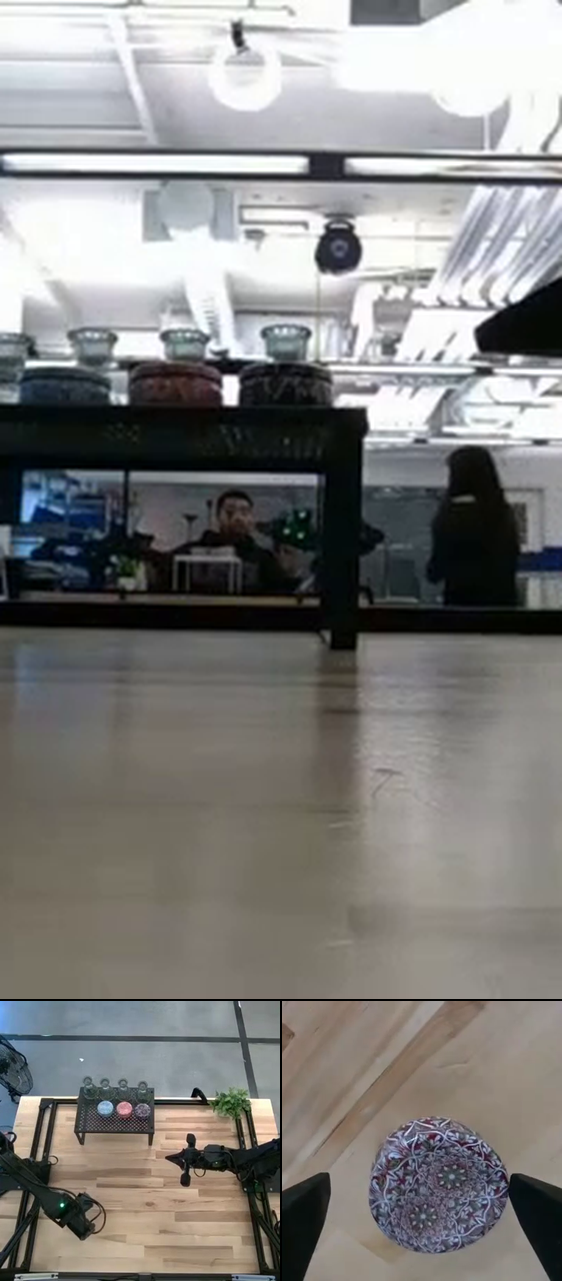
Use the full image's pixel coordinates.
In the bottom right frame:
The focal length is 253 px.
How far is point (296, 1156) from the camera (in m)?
0.152
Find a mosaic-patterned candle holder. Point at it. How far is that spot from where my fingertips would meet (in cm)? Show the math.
Where the fingertips would meet: at (419, 1187), depth ≈ 11.0 cm
Mosaic-patterned candle holder: at (439, 1184), depth ≈ 11.9 cm
Ahead = object depth − fingertip depth = 11.9 − 11.0 = 0.9 cm
Right of the fingertips ≈ 1.0 cm
Down from the fingertips ≈ 0.0 cm
Straight-line distance = √(ahead² + right² + down²) = √(0.9² + 1.0² + 0.0²) = 1.3 cm
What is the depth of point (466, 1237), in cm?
12.6
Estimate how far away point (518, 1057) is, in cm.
13.8
